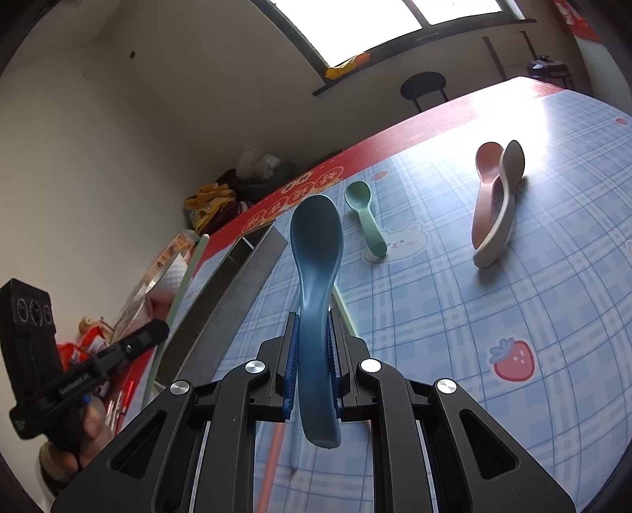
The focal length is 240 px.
**Question:** Looking at this photo, what's the depth of the pink spoon located at (486, 186)? (Unit: cm) Write numbers in words.
**Answer:** Sixteen centimetres.

**Question:** The pink spoon located at (486, 186) from the green spoon located at (365, 221), distance? (Unit: cm) Write numbers in words.
**Answer:** Twelve centimetres.

**Question:** please estimate depth for the white spoon located at (510, 186)
(Unit: cm) Write numbers in words.
**Answer:** Fourteen centimetres.

**Question:** Based on this photo, what's the distance between pixel (441, 383) and the dark blue spoon located at (316, 241)? (Unit: cm) Write numbers in words.
**Answer:** Eleven centimetres.

**Question:** Of the dark blue spoon located at (316, 241) and pixel (441, 383), which is a longer way from the camera?
**Answer:** The dark blue spoon located at (316, 241).

